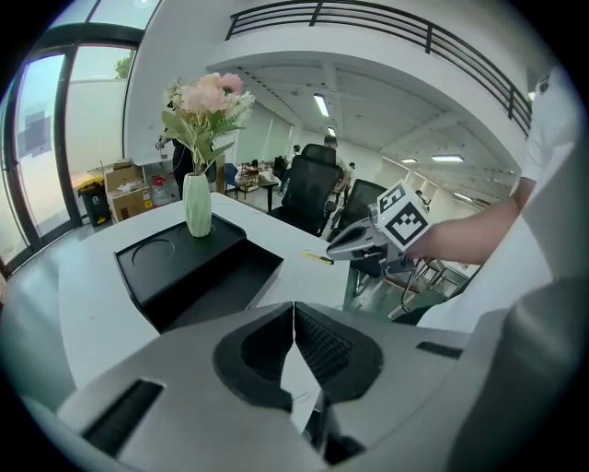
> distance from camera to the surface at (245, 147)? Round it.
Around 11 feet.
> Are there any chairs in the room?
Yes, there are.
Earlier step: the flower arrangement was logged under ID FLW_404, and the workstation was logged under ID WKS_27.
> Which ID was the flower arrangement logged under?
The flower arrangement was logged under ID FLW_404.
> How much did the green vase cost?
The photo can't show what the vase cost.
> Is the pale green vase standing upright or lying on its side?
Standing upright.
